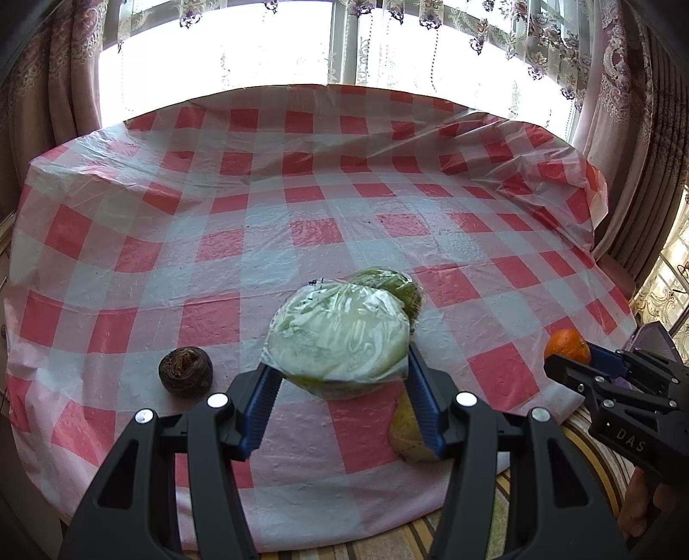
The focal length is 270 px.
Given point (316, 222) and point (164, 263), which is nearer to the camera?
point (164, 263)

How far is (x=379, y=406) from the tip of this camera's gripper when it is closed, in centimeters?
6.3

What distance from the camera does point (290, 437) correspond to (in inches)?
5.70

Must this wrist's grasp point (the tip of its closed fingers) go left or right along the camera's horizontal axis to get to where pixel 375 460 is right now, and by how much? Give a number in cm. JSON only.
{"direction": "right", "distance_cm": 2.0}

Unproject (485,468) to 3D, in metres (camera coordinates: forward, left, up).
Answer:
(0.044, -0.033, -0.043)

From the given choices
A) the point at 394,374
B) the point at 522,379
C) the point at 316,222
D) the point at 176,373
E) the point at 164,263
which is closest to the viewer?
the point at 394,374

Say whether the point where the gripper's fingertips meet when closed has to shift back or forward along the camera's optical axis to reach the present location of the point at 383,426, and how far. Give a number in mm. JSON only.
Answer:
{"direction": "forward", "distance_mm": 23}

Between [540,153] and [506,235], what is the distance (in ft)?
0.743

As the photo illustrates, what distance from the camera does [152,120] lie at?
351 millimetres

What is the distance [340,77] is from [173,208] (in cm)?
52.4

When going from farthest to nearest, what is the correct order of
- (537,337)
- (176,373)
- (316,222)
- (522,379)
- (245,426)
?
(316,222), (537,337), (522,379), (176,373), (245,426)

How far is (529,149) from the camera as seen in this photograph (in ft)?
1.287

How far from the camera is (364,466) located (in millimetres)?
133

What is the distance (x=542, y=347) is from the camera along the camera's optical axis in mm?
197

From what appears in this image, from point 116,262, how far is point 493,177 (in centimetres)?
67.6

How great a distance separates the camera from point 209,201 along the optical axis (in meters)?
0.364

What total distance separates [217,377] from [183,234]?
0.710 ft

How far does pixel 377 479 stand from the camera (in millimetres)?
127

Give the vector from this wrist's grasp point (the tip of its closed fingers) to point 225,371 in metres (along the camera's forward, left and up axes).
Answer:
(0.043, 0.085, -0.030)

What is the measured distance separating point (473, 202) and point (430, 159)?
6.64 inches

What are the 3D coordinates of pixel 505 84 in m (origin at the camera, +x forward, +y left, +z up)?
(0.550, -0.520, 0.638)

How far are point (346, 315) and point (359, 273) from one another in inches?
3.21

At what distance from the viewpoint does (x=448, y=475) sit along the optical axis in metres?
0.125

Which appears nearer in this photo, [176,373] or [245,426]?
[245,426]

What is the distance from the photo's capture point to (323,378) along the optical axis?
3.44 inches

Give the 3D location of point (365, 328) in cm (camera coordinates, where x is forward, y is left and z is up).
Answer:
(10.1, -0.8, -1.7)
